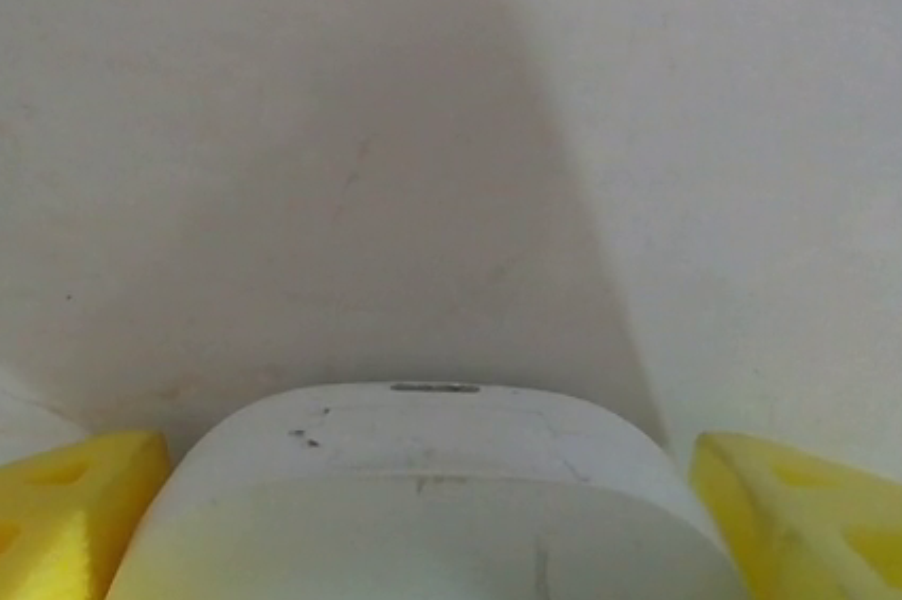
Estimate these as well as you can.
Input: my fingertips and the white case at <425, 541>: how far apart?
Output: roughly 20 mm
